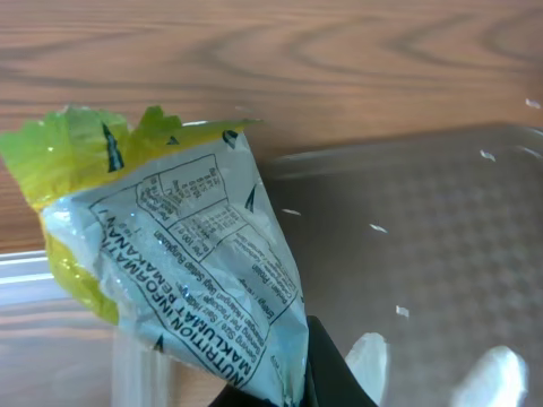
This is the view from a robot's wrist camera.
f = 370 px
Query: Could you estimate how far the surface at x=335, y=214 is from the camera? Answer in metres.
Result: about 0.300 m
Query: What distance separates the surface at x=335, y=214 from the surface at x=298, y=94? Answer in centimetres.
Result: about 12.3 cm
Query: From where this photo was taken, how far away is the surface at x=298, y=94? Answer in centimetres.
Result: about 34.4 cm
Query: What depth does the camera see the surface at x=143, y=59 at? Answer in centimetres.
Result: about 36.2 cm
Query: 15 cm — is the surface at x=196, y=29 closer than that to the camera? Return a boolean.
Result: false
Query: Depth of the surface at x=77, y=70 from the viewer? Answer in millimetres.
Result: about 359 mm
